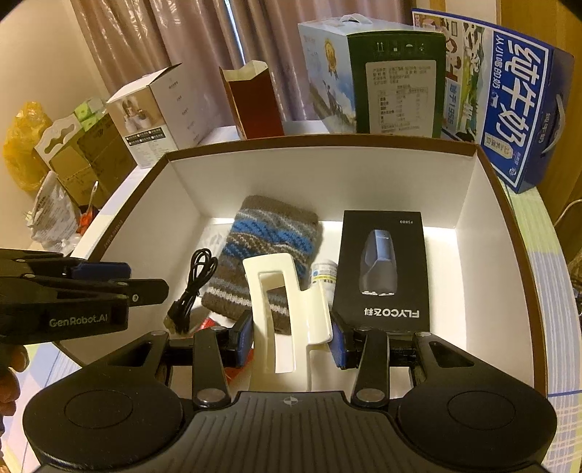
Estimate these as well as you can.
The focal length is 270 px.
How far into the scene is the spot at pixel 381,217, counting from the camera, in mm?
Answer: 249mm
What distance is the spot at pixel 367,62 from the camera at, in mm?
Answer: 225mm
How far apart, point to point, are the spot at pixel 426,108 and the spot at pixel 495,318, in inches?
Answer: 10.1in
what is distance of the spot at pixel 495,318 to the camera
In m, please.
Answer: 0.152m
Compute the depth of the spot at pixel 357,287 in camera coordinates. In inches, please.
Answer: 8.4in
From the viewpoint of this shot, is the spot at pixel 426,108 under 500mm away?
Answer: yep
